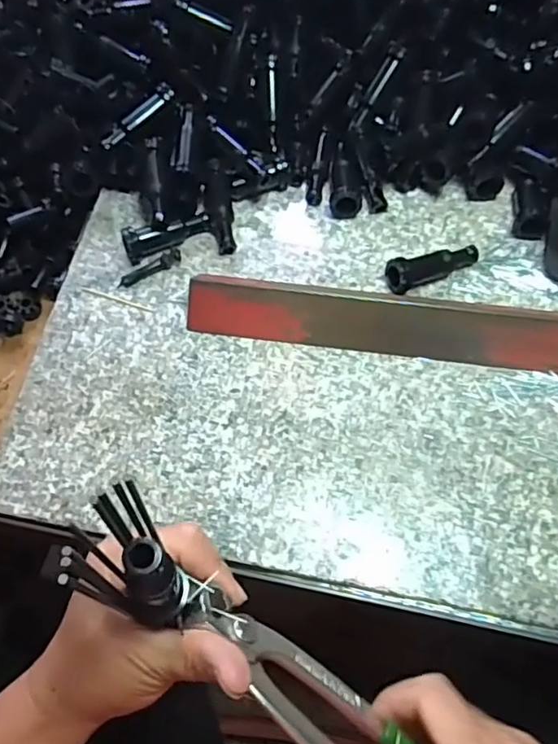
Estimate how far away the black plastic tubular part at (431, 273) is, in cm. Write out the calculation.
Endpoints: (385, 282), (477, 249)
Real size ≈ 7.0 cm
Apparent size = sqrt((477 - 385)^2 + (282 - 249)^2) = 98 px
Focal length ≈ 610 px
Depth = focal length * real size / apparent size = 610 * 7.0 / 98 = 43.6 cm
